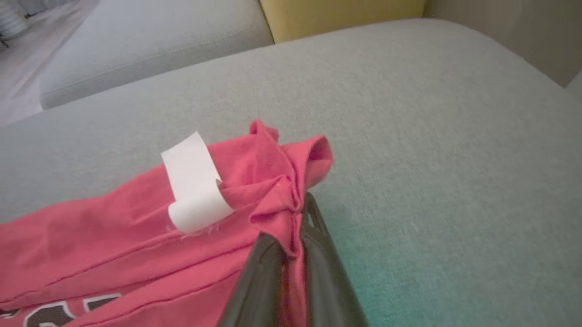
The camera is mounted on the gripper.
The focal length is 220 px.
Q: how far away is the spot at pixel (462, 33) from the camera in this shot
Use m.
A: 0.292 m or so.
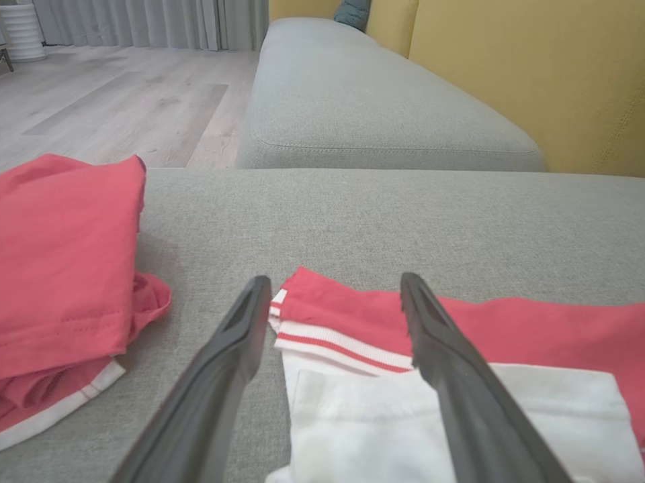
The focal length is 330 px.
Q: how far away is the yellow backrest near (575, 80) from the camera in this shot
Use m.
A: 0.577 m or so.
